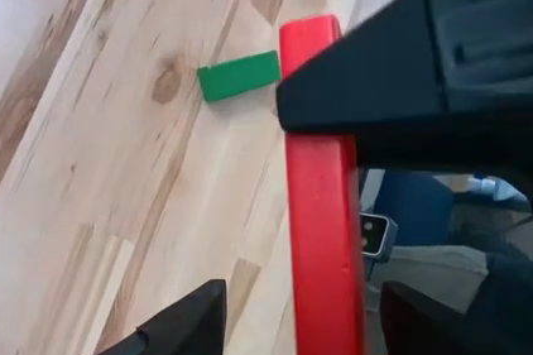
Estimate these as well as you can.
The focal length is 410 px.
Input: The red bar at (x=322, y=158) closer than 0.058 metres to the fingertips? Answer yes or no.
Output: yes
